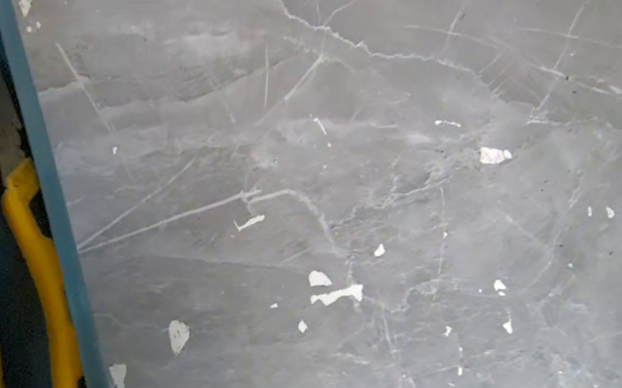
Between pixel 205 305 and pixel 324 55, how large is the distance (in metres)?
0.13

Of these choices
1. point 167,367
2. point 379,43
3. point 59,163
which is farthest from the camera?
point 379,43

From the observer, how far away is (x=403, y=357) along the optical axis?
0.761 feet

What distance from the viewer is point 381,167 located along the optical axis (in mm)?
259

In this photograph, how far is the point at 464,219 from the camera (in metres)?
0.26

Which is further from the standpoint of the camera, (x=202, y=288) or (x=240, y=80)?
(x=240, y=80)

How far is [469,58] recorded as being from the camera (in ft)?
0.94

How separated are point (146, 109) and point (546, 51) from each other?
19.6cm

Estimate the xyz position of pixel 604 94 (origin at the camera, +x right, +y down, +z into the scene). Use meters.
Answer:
(0.137, -0.041, 0.293)

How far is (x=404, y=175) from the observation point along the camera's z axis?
0.26 meters

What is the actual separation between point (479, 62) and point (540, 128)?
0.136 ft

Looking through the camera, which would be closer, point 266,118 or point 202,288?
point 202,288

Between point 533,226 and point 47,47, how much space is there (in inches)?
9.46

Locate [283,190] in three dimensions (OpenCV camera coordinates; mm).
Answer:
(-14, -1, 247)

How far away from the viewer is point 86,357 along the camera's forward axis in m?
0.15

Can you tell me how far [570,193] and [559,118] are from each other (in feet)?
0.12

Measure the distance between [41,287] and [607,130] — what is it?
0.878ft

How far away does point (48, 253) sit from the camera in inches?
7.87

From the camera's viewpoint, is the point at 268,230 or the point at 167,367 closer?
the point at 167,367

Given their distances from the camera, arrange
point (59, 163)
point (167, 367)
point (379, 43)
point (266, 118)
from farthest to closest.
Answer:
point (379, 43) → point (266, 118) → point (59, 163) → point (167, 367)

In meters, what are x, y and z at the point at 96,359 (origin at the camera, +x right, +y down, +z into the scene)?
(-0.065, 0.047, 0.148)

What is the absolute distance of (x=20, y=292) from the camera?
0.684 ft

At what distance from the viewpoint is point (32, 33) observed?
0.818 feet
